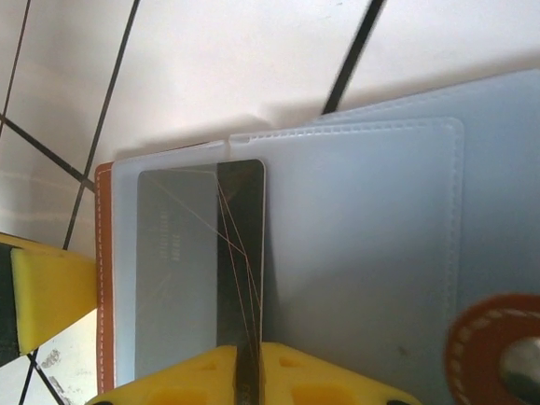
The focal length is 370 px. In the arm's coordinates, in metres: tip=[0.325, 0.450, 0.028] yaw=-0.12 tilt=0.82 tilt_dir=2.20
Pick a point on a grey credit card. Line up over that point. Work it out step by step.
Grey credit card: pixel (200, 214)
Where the gripper would land: (273, 354)
Offset right in the picture ~ -0.018 m
Offset up in the picture ~ 0.041 m
Picture right, in the arm's axes = (cos(yaw), sin(yaw)) = (cos(-0.12), sin(-0.12)) = (0.993, -0.120)
Picture up, in the arm's axes = (-sin(yaw), cos(yaw)) = (0.120, 0.993)
Move = offset right * picture right + offset up * picture up = -0.018 * (0.993, -0.120) + 0.041 * (0.120, 0.993) = (-0.013, 0.043) m
New position = tip + move = (0.325, 0.450) + (-0.013, 0.043) = (0.312, 0.493) m
Length of the move = sqrt((-0.013)**2 + 0.043**2) = 0.045 m
Lined up to begin with (within 0.02 m)? 0.045 >= 0.02, so no
